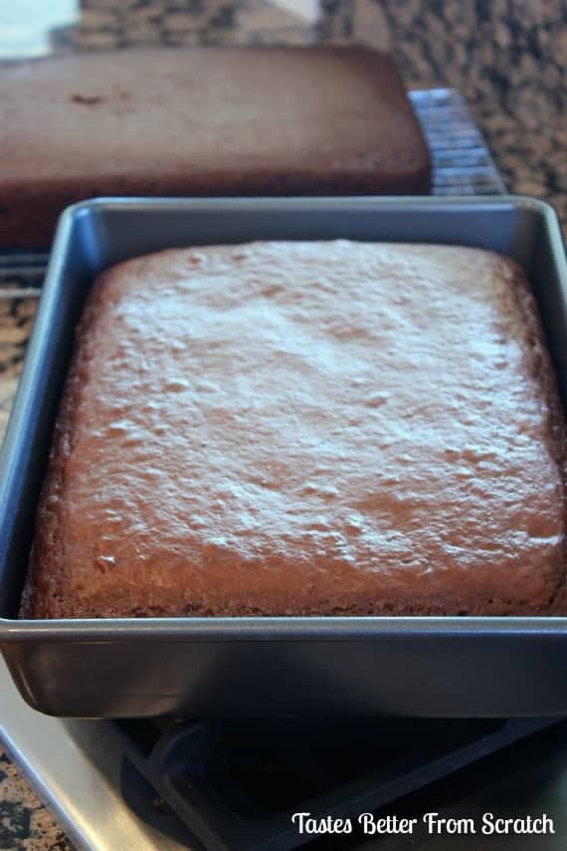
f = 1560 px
[request] In this picture, how far from the camera is point column 537, row 298, in inches? Format: JSON
[reply] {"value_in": 28.4}
[request] Say the depth of point column 103, row 644. Give it in inches. Format: JSON
[reply] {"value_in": 22.1}
[request] Depth order question: does point column 52, row 102 come after the brown loaf cake crust at pixel column 304, row 440 going away from the camera? Format: JSON
[reply] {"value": true}
[request] Camera-to-point column 226, row 628 range, in inches? Format: JSON
[reply] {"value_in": 22.0}
